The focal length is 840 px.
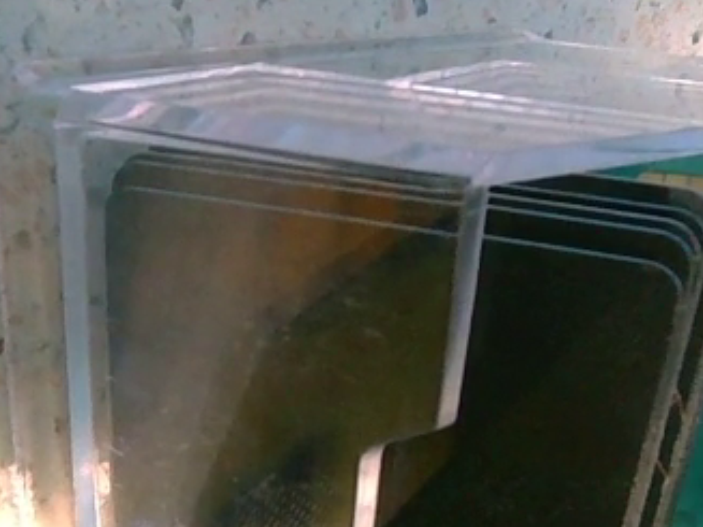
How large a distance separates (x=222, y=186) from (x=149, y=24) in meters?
0.024

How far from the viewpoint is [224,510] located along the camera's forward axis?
9.1 cm

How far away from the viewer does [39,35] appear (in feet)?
0.271

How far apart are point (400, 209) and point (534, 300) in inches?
0.55

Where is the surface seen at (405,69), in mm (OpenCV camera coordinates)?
(7, -26, 116)

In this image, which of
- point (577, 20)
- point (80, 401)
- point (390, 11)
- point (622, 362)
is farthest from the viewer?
point (577, 20)

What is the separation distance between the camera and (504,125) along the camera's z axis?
3.58 inches

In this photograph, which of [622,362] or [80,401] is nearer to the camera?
[622,362]

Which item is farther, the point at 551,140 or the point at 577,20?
the point at 577,20

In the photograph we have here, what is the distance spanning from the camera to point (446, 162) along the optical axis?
3.06 inches

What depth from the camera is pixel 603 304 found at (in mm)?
73

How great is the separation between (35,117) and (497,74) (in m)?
0.067

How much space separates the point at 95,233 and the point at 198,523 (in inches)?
1.38

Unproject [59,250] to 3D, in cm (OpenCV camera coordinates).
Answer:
(-3.3, -0.1, 9.1)

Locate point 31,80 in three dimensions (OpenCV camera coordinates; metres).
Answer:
(-0.033, -0.019, 0.083)

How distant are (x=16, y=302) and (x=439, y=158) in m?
0.048

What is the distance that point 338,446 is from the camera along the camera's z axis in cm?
8.4

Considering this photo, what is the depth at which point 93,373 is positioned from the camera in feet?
0.309

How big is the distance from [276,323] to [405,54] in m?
0.057

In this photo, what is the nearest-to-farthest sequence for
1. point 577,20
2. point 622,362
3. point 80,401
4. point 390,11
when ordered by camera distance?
point 622,362
point 80,401
point 390,11
point 577,20

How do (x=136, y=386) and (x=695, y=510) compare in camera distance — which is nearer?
(x=136, y=386)

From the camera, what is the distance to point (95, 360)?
0.094 meters

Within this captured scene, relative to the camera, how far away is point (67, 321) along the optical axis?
9.4 cm
